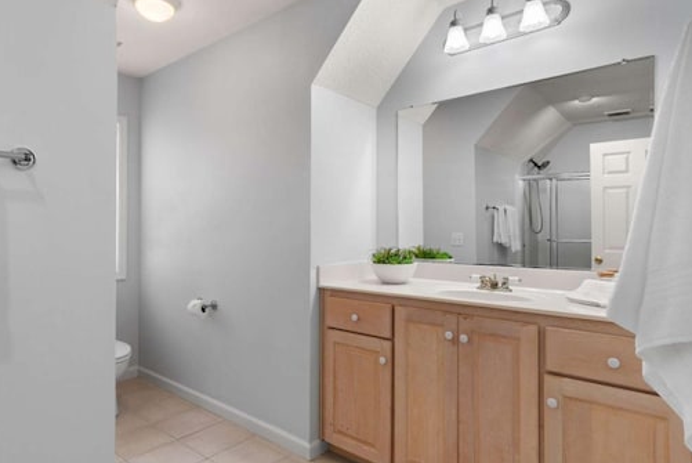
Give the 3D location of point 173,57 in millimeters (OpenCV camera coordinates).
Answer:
(-1241, -1247, 2948)

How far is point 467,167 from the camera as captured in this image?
248cm

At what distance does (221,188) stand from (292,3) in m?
1.16

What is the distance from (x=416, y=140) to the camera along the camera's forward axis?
2.60m

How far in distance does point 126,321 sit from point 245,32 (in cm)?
235

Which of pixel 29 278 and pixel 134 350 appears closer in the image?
pixel 29 278

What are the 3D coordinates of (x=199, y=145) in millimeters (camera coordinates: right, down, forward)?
(-1005, -586, 2829)

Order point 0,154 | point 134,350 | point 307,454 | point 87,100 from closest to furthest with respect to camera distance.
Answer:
point 0,154
point 87,100
point 307,454
point 134,350

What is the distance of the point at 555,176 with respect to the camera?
2174 millimetres

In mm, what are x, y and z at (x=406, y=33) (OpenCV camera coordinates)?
(332, -1101, 2393)

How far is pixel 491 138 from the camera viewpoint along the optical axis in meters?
2.37

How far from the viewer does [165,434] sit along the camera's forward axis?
241 cm

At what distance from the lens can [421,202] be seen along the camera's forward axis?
260 centimetres

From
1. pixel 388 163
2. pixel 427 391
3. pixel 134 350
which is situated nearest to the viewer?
pixel 427 391

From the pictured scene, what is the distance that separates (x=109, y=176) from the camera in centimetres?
125

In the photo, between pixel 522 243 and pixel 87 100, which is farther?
pixel 522 243

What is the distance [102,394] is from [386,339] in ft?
3.97

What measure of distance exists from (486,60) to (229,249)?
71.6 inches

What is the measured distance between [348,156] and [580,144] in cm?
117

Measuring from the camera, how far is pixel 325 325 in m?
2.27

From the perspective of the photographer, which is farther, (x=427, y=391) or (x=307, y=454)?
(x=307, y=454)

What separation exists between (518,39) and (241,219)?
179cm

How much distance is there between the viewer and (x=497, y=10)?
224 centimetres
